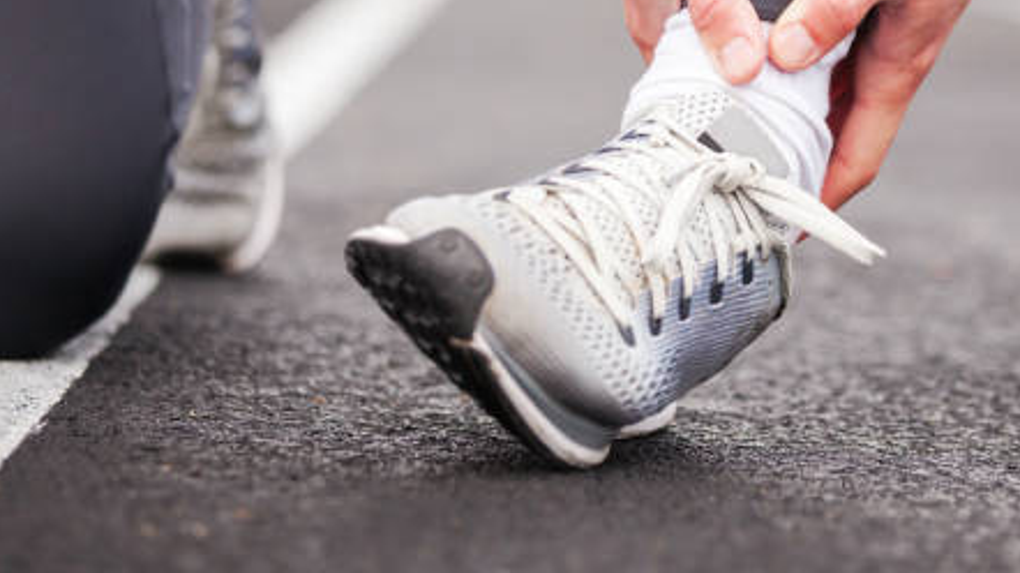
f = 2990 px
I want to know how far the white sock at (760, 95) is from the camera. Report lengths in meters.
Around 1.19 m.

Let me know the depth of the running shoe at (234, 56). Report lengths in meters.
I'd estimate 1.61 m.

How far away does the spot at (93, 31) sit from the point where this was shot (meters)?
I'd say 1.32 m.

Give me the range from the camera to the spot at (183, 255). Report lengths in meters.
Roughly 1.58 m.

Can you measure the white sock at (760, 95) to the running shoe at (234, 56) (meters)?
Estimated: 0.50 m.

